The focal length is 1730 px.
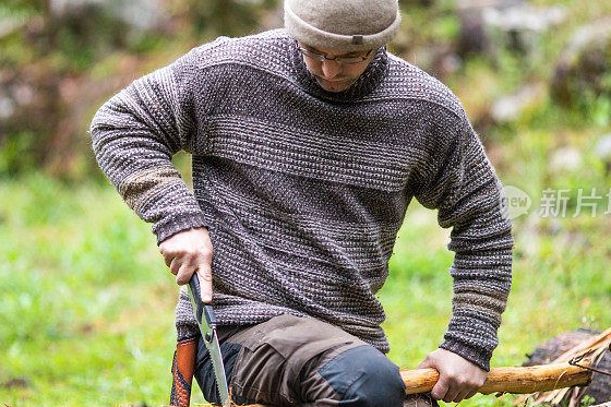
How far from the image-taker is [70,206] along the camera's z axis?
1466cm

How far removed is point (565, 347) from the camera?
21.4ft

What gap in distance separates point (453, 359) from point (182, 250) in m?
0.97

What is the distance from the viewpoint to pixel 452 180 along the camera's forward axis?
5.46 m

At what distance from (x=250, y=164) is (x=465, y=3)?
1027 cm

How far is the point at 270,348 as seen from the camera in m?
4.64

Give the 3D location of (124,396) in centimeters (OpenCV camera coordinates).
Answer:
(-85, 91, 812)

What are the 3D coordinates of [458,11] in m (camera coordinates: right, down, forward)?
(1.35, -1.69, 15.20)

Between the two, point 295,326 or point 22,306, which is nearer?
point 295,326

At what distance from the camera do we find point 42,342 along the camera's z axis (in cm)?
1013

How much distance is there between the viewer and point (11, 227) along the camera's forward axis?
14163 mm

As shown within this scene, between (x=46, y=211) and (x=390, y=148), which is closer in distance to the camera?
(x=390, y=148)

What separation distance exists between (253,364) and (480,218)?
3.77 ft

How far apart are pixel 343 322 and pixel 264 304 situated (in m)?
0.34

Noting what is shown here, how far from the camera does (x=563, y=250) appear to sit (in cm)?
1061

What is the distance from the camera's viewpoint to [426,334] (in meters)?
8.99

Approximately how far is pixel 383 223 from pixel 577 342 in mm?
1378

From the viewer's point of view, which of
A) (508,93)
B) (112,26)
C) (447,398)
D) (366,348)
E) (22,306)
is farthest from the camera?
(112,26)

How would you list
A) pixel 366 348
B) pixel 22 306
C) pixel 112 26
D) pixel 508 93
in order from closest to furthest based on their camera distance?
pixel 366 348
pixel 22 306
pixel 508 93
pixel 112 26

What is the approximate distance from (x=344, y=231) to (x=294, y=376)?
0.89 meters

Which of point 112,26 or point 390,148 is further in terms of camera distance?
point 112,26

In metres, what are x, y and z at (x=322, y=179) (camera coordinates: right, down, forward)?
(0.05, -0.07, 5.25)

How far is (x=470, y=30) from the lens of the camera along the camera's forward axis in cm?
1491
